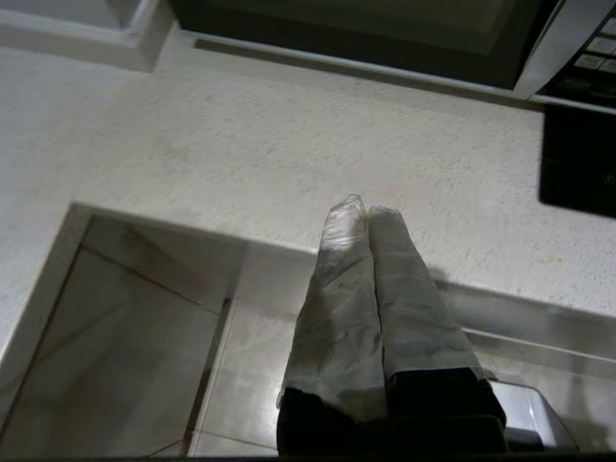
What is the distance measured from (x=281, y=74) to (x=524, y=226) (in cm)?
30.7

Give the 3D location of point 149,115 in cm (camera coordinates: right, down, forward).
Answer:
(-16.8, -12.4, 45.5)

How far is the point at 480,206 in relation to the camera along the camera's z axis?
426 mm

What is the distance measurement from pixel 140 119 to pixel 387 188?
270 millimetres

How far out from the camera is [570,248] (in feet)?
1.341

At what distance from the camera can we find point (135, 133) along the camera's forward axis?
0.448m

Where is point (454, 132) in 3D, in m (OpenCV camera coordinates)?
(0.159, -0.107, 0.450)

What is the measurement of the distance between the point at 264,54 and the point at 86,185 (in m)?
0.237

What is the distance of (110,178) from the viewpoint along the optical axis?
17.04 inches

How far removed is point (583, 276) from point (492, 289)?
0.301 feet

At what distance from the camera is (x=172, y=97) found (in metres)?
0.462

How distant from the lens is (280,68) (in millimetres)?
475

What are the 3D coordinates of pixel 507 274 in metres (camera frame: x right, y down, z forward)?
(0.196, 0.043, 0.403)

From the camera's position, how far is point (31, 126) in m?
0.452

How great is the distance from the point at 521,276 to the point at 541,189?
9.6 centimetres

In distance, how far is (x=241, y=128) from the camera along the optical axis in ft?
1.483

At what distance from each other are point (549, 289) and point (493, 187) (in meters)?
0.116

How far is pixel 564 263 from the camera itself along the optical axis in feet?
1.328
